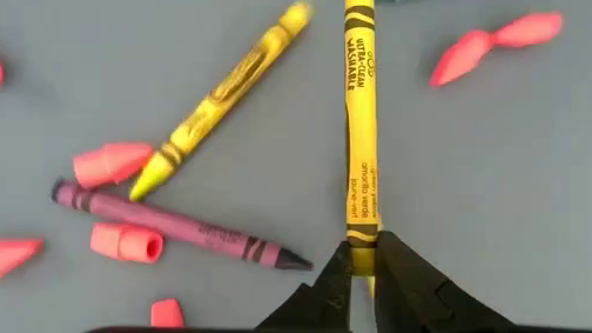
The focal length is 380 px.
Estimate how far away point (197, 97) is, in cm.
14.2
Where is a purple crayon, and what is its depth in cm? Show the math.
Position in the image: (176, 222)
Endpoints: (53, 189), (313, 267)
Span in pixels = sqrt((313 - 53)**2 + (267 - 189)**2) = 271 px
True span ~ 9.3 cm
Distance = focal length * true span / span in pixels = 380 * 9.3 / 271 = 13.0 cm
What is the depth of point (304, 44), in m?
0.148
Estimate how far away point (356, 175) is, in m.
0.103
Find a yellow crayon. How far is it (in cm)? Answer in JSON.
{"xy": [358, 108], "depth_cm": 10.4}
